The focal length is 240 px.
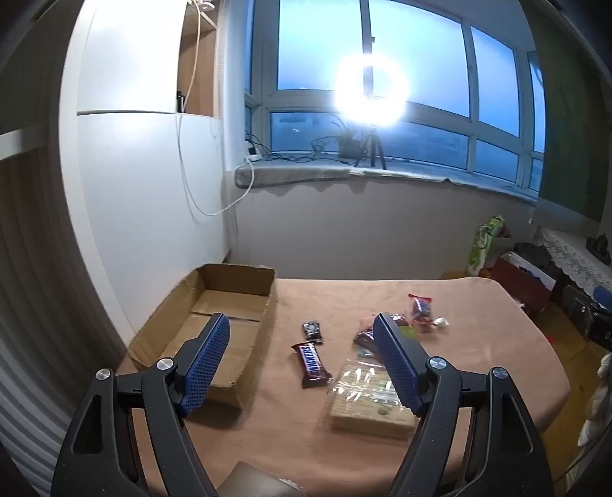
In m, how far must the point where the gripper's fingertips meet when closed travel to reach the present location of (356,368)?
0.194

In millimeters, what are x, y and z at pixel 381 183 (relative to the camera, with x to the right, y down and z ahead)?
(297, -265, 815)

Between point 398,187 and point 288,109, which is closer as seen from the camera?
point 398,187

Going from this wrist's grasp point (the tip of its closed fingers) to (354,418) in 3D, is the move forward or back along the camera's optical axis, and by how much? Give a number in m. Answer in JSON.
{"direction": "forward", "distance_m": 0.081}

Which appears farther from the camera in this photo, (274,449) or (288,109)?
(288,109)

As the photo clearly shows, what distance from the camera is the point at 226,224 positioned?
879 mm

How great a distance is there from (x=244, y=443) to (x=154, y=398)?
0.229m

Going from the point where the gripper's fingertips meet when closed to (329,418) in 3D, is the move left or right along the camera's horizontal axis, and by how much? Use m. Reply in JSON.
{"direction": "right", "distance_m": 0.032}

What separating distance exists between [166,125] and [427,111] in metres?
1.671

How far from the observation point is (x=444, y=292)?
46.2cm

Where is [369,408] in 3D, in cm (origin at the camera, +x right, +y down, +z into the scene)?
(7.7, 17.7, 21.9)

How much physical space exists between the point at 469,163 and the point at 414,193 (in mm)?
1178

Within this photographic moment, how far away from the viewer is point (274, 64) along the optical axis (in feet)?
3.852

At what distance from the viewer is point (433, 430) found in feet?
0.140

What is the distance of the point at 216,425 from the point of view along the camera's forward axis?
0.715 ft

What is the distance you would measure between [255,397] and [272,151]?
4.974 ft

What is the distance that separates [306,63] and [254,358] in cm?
168.3

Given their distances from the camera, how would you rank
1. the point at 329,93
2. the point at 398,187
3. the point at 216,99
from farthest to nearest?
the point at 329,93, the point at 398,187, the point at 216,99

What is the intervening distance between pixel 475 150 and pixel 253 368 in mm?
2055

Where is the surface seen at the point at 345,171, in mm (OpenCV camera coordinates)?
(155, -298, 798)

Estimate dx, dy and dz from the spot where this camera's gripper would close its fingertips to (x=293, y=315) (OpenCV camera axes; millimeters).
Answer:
(-15, 77, 283)

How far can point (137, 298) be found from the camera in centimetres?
36.1

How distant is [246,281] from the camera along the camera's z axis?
0.453m

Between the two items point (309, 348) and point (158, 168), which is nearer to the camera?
point (309, 348)

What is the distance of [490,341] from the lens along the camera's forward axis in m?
0.312

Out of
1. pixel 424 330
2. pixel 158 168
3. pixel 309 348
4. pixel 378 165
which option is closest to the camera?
pixel 309 348

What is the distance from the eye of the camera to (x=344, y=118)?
1.342 meters
